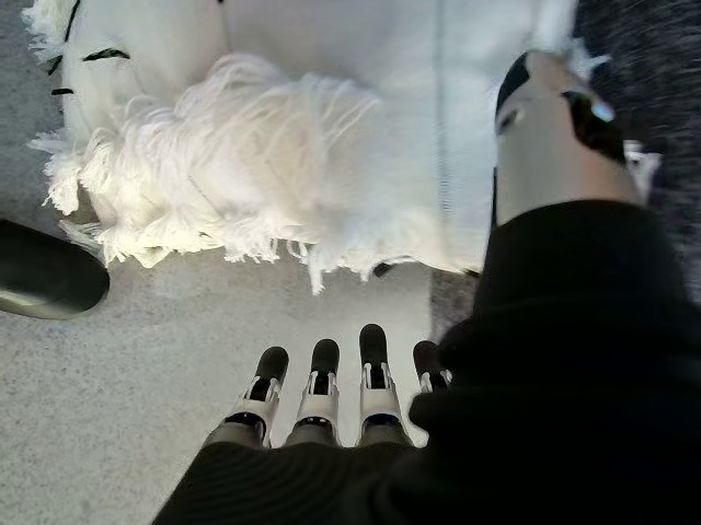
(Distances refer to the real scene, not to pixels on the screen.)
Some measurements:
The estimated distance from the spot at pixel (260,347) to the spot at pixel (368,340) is 226 millimetres.
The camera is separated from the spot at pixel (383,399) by 114 millimetres.
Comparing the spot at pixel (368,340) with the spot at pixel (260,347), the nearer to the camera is the spot at pixel (368,340).
